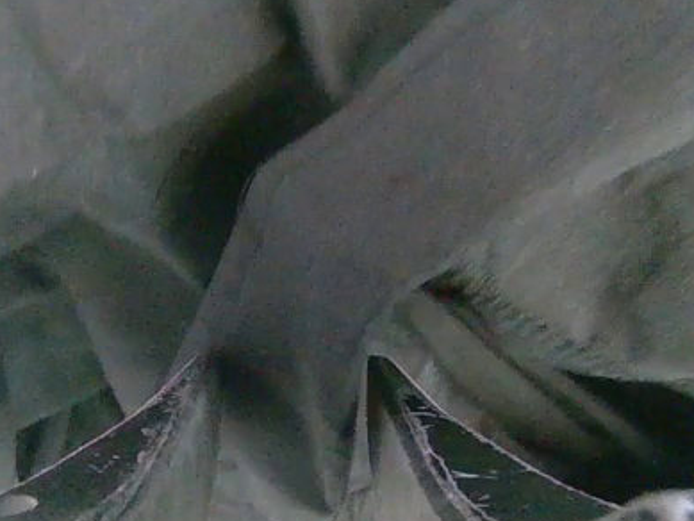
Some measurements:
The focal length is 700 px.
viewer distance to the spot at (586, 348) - 5.8 inches
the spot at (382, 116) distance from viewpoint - 4.4 inches
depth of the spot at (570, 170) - 4.1 inches
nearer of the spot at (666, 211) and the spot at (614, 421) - the spot at (666, 211)
